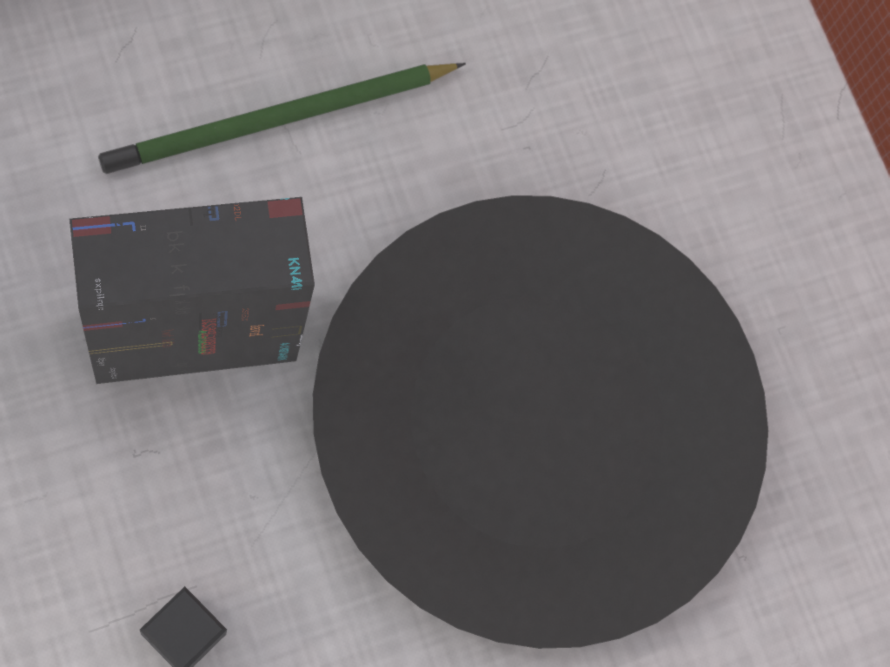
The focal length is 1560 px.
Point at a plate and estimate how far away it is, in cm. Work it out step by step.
Position in the image: (540, 421)
Endpoints: (313, 422), (767, 422)
Size in pixels = 767 − 313 = 454 px
Real size ≈ 16.9 cm
Depth = focal length × real size ÷ size in pixels = 1560 × 16.9 ÷ 454 = 58.1 cm
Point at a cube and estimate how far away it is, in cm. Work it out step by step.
Position in the image: (183, 630)
Endpoints: (159, 654), (206, 608)
Size in pixels = √((206 − 159)² + (654 − 608)²) = 66 px
Real size ≈ 2.1 cm
Depth = focal length × real size ÷ size in pixels = 1560 × 2.1 ÷ 66 = 49.6 cm
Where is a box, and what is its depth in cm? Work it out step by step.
Position in the image: (193, 287)
Endpoints: (77, 301), (312, 277)
Size in pixels = √((312 − 77)² + (301 − 277)²) = 236 px
Real size ≈ 7.2 cm
Depth = focal length × real size ÷ size in pixels = 1560 × 7.2 ÷ 236 = 47.6 cm
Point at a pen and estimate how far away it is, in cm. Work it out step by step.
Position in the image: (271, 116)
Endpoints: (99, 164), (465, 63)
Size in pixels = √((465 − 99)² + (164 − 63)²) = 380 px
Real size ≈ 14.8 cm
Depth = focal length × real size ÷ size in pixels = 1560 × 14.8 ÷ 380 = 60.8 cm
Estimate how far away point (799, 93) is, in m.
0.641
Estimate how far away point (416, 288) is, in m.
0.579
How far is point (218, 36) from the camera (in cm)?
60.8
